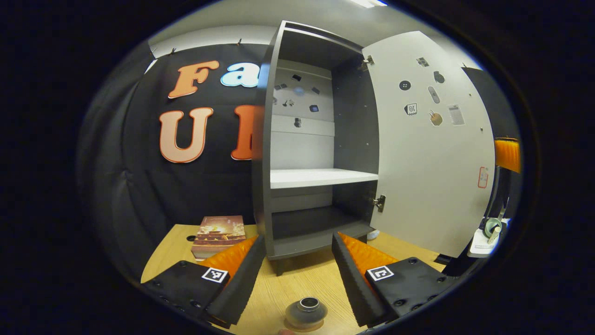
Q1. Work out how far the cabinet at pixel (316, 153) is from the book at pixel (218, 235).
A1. ~52.9 centimetres

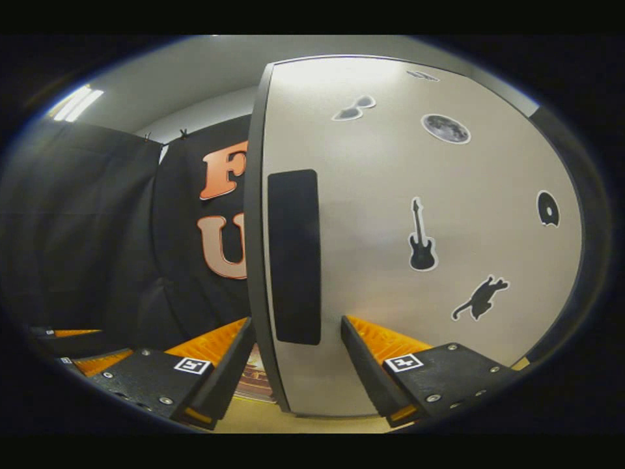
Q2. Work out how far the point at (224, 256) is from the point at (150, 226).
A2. ~40.4 centimetres

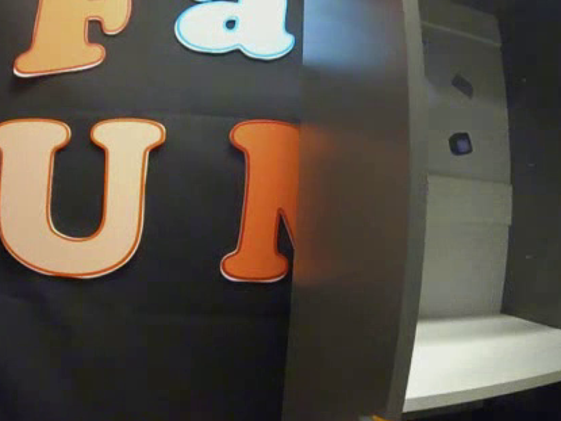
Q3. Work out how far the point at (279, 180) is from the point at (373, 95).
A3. ~38.7 centimetres

